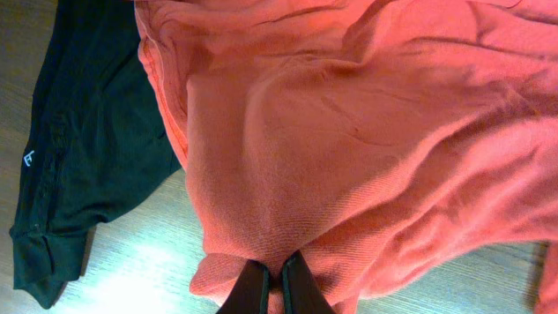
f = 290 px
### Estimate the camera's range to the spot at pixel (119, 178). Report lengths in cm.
34.0 centimeters

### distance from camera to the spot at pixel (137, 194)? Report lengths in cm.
34.5 centimeters

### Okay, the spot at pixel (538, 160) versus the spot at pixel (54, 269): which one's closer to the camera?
the spot at pixel (538, 160)

